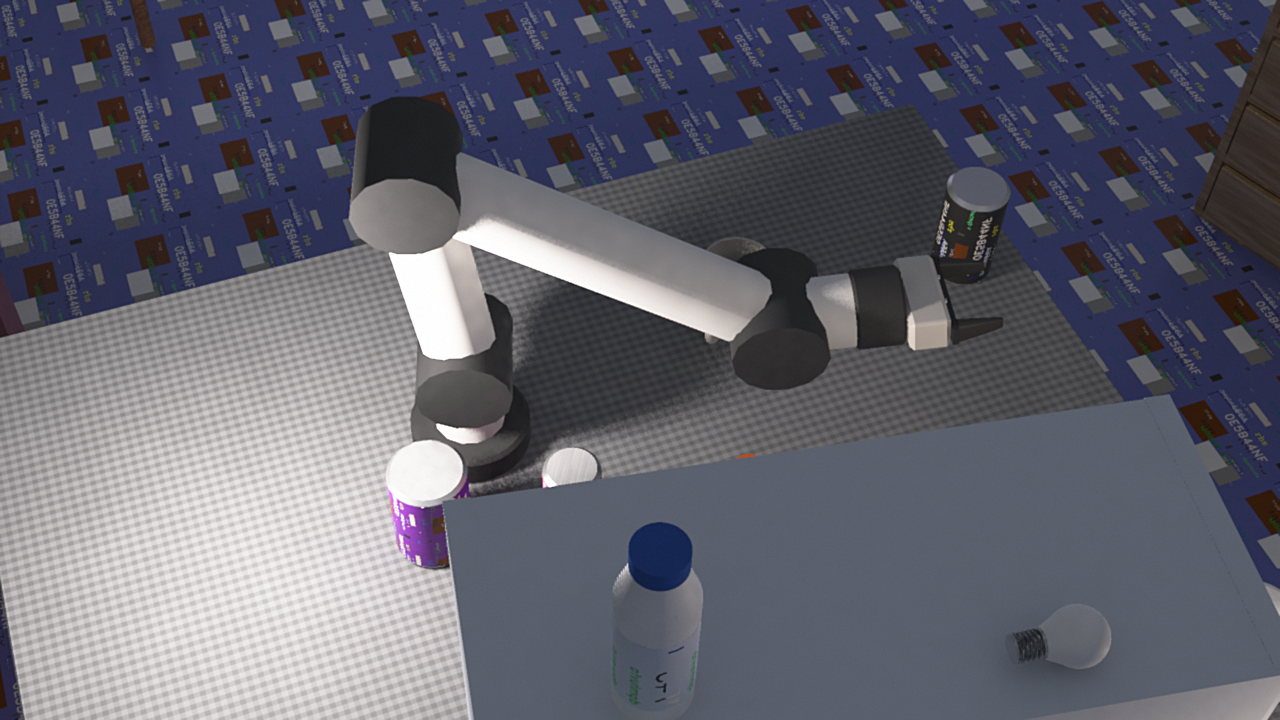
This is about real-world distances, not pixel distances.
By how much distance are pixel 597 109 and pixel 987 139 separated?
2.353 ft

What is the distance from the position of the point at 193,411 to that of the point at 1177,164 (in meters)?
2.00

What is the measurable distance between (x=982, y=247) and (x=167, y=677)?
92.7 cm

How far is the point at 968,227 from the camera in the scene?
1.75m

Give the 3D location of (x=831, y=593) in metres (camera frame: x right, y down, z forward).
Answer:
(0.105, 0.128, 0.921)

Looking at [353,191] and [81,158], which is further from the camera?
[81,158]

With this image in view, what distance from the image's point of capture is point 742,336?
1.51 meters

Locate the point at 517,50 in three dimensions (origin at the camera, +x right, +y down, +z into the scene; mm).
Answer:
(-233, -590, 3193)

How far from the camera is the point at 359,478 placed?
1.65 meters

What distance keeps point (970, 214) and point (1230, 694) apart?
90.2 centimetres

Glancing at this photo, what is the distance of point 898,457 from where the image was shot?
98.0 cm

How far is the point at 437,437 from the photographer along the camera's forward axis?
1.64 m

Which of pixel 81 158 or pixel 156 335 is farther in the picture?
pixel 81 158

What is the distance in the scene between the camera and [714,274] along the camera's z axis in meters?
1.49

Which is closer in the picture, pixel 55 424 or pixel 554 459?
pixel 554 459

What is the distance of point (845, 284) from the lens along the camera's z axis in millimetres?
1528

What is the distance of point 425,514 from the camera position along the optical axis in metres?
1.51

